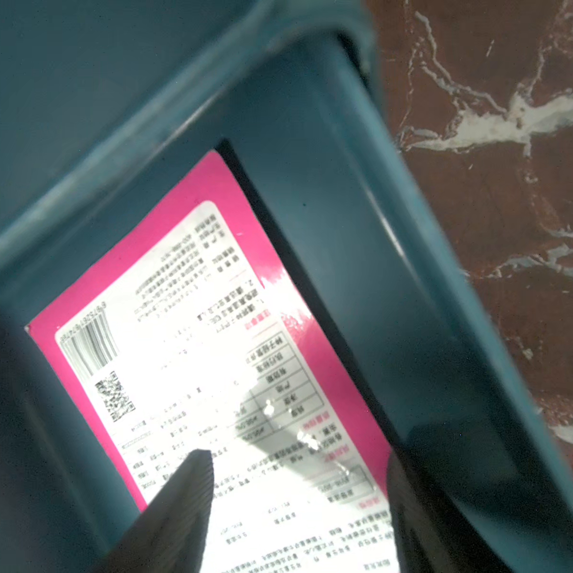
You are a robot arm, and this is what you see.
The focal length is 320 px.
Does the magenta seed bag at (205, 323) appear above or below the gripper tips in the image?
The magenta seed bag at (205, 323) appears above the gripper tips in the image.
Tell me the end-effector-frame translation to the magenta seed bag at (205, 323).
It's 33 mm left, 27 mm up and 29 mm forward in the gripper's frame.
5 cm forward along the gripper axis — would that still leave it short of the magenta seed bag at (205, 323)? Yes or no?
No.
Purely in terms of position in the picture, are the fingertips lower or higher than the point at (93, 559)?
The fingertips are higher in the picture.
